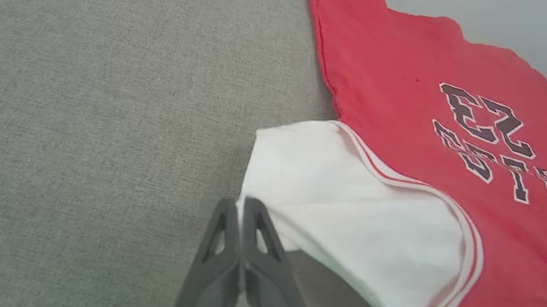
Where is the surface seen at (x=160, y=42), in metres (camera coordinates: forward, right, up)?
(0.254, -0.087, 0.086)

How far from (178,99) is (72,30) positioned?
9.9 centimetres

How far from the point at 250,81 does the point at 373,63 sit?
0.12 m

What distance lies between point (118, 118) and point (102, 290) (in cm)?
10.3

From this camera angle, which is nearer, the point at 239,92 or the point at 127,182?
the point at 127,182

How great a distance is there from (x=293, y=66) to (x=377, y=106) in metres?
0.07

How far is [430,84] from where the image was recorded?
30.8 centimetres

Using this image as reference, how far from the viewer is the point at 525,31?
672 millimetres

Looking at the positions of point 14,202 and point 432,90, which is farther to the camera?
point 432,90

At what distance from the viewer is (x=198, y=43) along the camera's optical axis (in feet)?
0.87

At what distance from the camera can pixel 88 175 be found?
7.54 inches

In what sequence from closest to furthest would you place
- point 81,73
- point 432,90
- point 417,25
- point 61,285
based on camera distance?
point 61,285 < point 81,73 < point 432,90 < point 417,25

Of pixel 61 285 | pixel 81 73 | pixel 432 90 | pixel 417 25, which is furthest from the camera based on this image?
pixel 417 25

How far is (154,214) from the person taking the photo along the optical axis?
19.3 cm

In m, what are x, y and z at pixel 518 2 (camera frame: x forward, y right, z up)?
(0.626, 0.436, 0.271)

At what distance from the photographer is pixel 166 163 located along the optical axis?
0.21 metres

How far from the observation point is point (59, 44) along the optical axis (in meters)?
0.23

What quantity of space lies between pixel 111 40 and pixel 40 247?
0.15 m

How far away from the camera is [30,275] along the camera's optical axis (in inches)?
6.43

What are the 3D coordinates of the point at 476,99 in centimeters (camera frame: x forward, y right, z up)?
(31.5, 18.0, 4.9)

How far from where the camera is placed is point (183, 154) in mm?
213

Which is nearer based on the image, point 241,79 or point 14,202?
point 14,202

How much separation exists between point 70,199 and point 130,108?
0.07m
